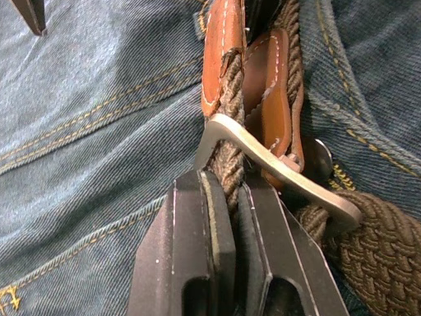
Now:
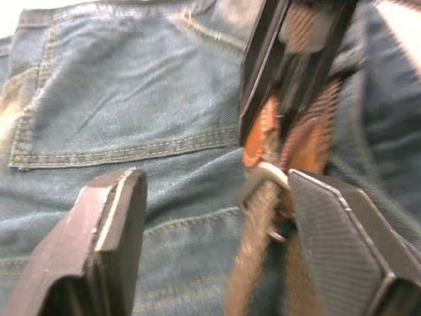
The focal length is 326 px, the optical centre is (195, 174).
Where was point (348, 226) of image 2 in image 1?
on the gripper
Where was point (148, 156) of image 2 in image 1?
[55, 146]
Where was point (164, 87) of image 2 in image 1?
[56, 45]
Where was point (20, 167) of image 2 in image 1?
out of view
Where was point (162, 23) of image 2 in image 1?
out of view
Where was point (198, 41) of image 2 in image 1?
out of view
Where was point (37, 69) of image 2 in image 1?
out of view
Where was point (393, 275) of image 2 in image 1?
on the gripper
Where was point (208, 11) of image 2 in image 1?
out of view
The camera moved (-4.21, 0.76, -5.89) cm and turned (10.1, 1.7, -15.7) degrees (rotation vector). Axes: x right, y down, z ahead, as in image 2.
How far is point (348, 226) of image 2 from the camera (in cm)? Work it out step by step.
Same point in image 1: it moves with the camera, so can't triangulate
Depth by eye ≈ 7.0 cm
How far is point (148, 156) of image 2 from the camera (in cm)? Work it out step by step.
Same point in image 1: (55, 146)
Lens distortion: small
Without the rotation = (55, 146) rotated by (-10.1, -1.7, 15.7) degrees = (50, 165)
Disparity in x = 50 - 148 = -98 px
Pixels from centre = 50 - 195 = -145 px
Depth = (focal length × move right - pixels from centre × move ahead) / disparity = (326 × (-4.21) - (-145) × (-5.89)) / (-98) = (-1372.46 - 854.05) / (-98) = -2226.51 / (-98) = 22.7 cm
